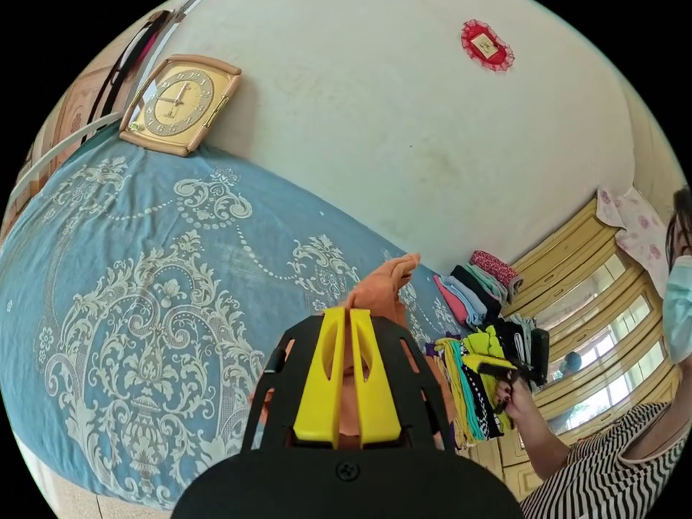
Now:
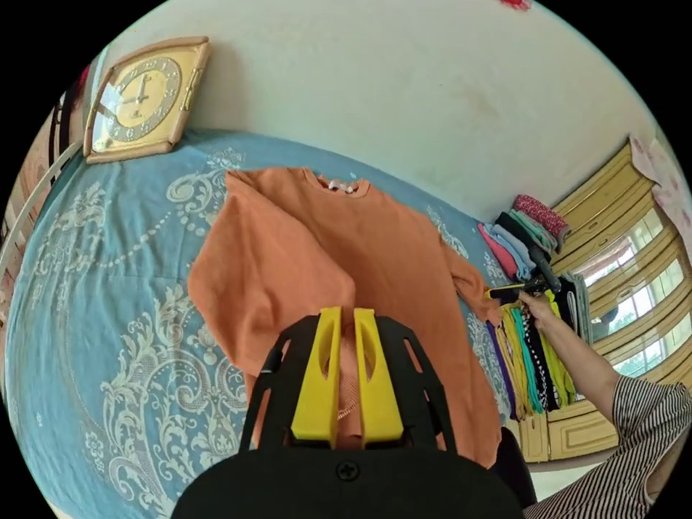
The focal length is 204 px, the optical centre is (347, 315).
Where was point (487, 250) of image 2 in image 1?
[439, 297]
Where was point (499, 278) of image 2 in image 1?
[448, 322]
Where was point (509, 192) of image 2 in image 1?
[466, 247]
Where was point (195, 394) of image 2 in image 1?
[144, 324]
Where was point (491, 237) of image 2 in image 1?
[445, 287]
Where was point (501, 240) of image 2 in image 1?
[454, 290]
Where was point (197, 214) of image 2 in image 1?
[191, 208]
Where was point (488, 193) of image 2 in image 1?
[445, 247]
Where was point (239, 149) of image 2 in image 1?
[237, 172]
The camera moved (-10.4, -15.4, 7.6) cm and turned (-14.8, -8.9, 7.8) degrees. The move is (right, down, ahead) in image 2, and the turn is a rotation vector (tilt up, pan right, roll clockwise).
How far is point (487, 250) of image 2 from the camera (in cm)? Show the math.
In image 1: (439, 297)
Lens distortion: too large to triangulate
Depth by eye ≈ 121.4 cm
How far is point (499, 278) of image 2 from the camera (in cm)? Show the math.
In image 1: (448, 322)
Lens distortion: too large to triangulate
Depth by eye ≈ 112.6 cm
